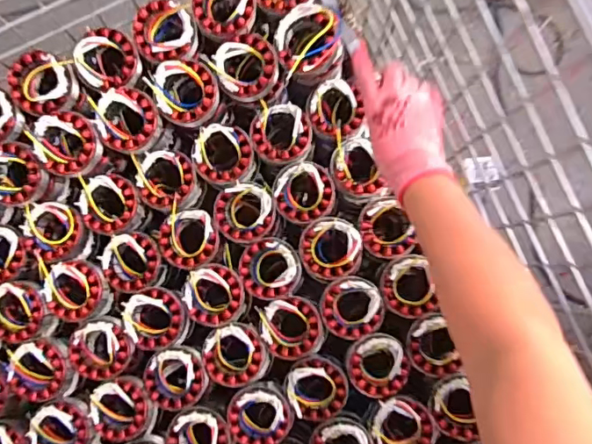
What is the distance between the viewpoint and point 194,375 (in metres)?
0.71

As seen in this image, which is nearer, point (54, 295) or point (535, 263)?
point (535, 263)

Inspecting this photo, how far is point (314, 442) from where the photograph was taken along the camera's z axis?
2.304 feet

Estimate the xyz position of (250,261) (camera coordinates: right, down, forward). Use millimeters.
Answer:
(-66, 57, 746)

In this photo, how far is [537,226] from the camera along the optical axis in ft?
1.66

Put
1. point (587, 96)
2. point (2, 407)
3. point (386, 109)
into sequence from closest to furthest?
1. point (386, 109)
2. point (2, 407)
3. point (587, 96)

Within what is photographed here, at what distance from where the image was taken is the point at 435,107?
51.9cm

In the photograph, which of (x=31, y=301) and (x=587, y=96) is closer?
(x=31, y=301)

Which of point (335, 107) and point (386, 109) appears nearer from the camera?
point (386, 109)

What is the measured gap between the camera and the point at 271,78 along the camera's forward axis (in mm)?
727

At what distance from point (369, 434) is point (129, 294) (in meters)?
0.39

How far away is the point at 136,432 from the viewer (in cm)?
70.4

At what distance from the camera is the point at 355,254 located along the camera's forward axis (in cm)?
73.1

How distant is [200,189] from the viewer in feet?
2.55

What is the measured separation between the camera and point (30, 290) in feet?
2.37

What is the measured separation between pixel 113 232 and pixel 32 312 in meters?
0.16

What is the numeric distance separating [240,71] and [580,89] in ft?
2.78

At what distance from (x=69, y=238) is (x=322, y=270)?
0.36 m

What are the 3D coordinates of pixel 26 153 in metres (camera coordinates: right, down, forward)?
(-0.370, -0.093, 0.707)

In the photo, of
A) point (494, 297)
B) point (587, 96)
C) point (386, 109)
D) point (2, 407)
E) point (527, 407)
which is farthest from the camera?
point (587, 96)

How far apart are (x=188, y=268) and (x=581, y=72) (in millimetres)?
984

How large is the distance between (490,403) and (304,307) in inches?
16.56

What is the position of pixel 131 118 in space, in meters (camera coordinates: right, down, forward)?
(-0.238, -0.149, 0.750)
